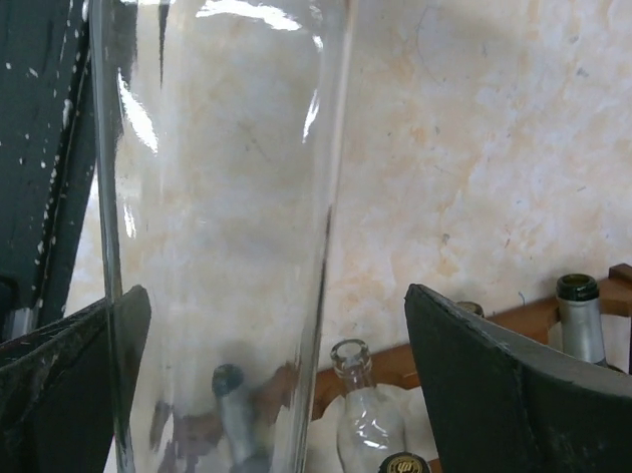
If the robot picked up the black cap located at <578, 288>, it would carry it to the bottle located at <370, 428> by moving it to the left in the frame.
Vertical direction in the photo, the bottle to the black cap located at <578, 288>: up.
